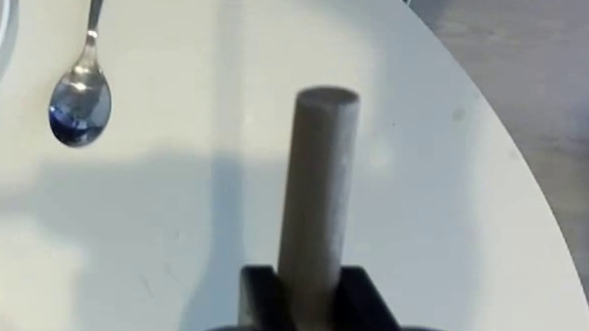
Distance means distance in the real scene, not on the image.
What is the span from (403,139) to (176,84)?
15.4 centimetres

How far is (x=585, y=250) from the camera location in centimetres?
134.4

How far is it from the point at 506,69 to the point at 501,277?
0.864 metres

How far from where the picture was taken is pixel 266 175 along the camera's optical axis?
1.605 feet

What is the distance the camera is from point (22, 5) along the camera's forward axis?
46.1 centimetres

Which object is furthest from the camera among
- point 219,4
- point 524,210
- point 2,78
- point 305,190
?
point 524,210

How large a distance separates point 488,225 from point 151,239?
225mm

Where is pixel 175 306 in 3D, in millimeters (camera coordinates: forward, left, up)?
(476, 79, -94)

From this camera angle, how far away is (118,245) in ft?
1.541

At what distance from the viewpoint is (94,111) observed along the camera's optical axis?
447 millimetres

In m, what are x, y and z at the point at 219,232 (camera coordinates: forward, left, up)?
(0.483, 0.050, -0.044)

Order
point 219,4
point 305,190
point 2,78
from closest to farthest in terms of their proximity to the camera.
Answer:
1. point 305,190
2. point 2,78
3. point 219,4

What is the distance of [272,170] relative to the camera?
0.490 meters

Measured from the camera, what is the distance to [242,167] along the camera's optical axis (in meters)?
0.486

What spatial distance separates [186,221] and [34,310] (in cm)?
11.8

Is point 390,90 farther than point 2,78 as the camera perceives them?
Yes

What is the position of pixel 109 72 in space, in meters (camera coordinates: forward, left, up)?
(0.472, 0.120, 0.062)

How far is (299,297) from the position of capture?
0.157 metres

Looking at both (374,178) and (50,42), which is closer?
(50,42)

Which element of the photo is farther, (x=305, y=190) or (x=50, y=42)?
(x=50, y=42)

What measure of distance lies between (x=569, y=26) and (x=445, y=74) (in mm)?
919

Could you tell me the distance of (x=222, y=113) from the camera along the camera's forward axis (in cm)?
48.5
